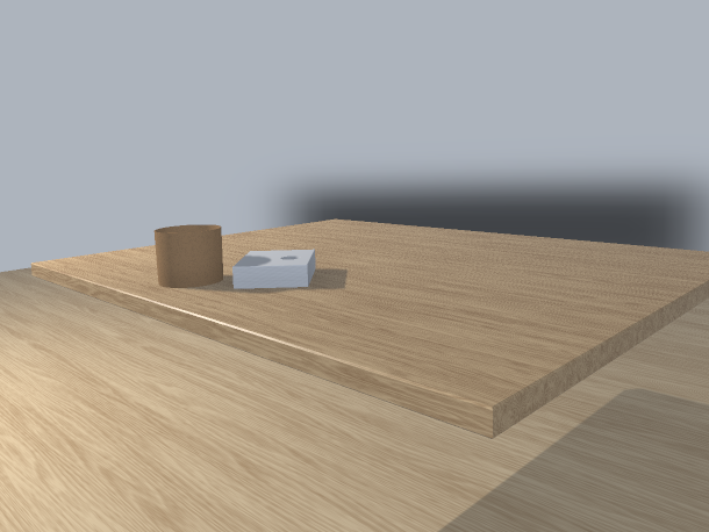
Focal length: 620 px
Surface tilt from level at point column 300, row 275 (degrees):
90
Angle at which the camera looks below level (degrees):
11
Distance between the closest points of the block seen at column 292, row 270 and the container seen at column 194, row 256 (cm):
3.4
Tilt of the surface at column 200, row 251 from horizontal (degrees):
89
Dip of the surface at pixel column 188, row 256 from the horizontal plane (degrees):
89
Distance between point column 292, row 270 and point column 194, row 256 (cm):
17.0
